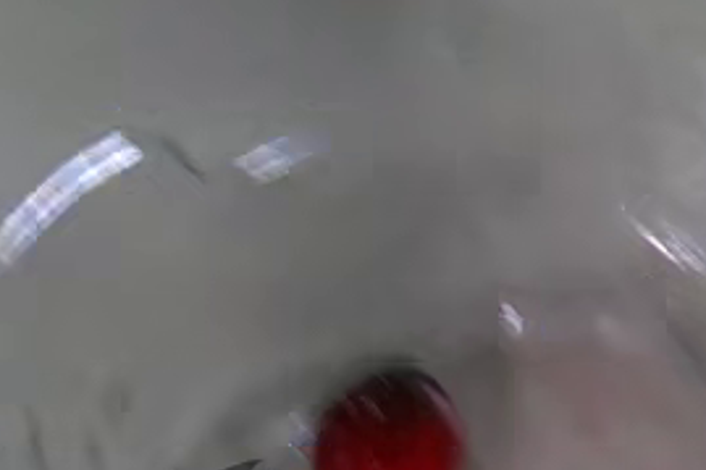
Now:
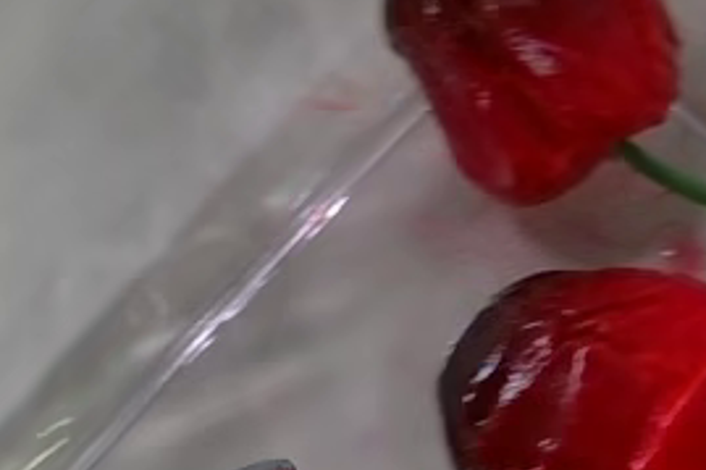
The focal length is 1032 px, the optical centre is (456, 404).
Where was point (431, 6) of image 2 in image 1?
moved
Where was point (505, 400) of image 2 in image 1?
moved
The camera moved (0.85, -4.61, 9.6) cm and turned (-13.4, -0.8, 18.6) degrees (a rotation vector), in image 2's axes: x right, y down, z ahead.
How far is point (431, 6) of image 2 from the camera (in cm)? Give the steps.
In image 1: it moved, so can't triangulate
Depth ≈ 10.1 cm
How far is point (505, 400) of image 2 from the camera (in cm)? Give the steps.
In image 1: it moved, so can't triangulate
Depth ≈ 9.9 cm
